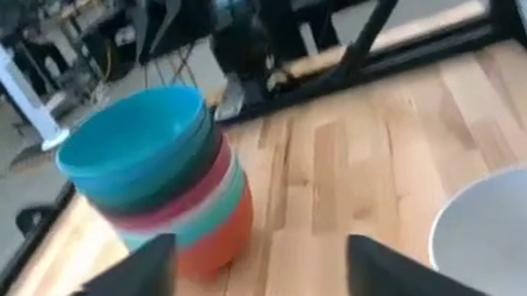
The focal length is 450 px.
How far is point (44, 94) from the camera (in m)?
4.487
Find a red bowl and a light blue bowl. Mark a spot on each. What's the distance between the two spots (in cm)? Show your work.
Red bowl: at (211, 253), depth: about 44.2 cm
Light blue bowl: at (122, 143), depth: about 48.1 cm
Gap across the image: about 14.6 cm
Depth gap = 48.1 - 44.2 = 3.9 cm
Distance = sqrt(gap across the image^2 + depth gap^2) = sqrt(14.6^2 + 3.9^2) = 15.1 cm
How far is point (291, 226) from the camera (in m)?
0.493
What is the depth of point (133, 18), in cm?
47.4
